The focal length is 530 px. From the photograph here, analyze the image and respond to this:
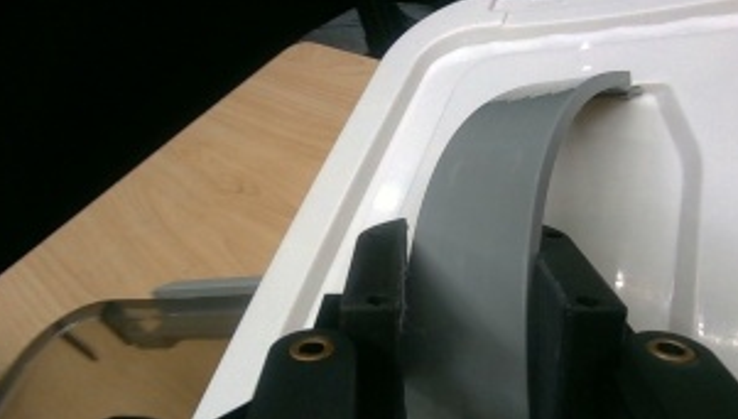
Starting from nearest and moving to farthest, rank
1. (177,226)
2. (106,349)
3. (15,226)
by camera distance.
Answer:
(106,349) → (177,226) → (15,226)

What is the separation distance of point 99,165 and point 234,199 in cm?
45.0

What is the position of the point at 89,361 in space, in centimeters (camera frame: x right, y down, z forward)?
(-12.8, 7.0, 25.0)

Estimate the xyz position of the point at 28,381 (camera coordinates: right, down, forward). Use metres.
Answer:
(-0.144, 0.073, 0.230)

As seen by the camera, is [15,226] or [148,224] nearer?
[148,224]

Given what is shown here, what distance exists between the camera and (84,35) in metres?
0.80

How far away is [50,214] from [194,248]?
1.389ft

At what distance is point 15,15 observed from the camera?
72.0cm

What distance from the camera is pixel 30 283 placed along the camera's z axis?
0.48 metres

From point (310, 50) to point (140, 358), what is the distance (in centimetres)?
43.8

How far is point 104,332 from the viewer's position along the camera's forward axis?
24.4cm

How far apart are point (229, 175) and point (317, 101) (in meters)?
0.12

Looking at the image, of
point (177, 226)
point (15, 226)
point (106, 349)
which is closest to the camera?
point (106, 349)

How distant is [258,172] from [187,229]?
0.258ft

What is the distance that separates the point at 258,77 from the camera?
0.61 m

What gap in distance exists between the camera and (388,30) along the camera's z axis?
1.51 metres

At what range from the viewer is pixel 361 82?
539mm

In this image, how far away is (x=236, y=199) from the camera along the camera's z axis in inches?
18.60

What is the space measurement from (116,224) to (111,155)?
1.269 ft

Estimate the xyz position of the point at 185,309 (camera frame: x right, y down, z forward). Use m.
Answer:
(-0.078, 0.043, 0.231)

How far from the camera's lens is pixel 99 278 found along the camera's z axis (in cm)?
45.7

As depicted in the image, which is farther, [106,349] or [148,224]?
[148,224]
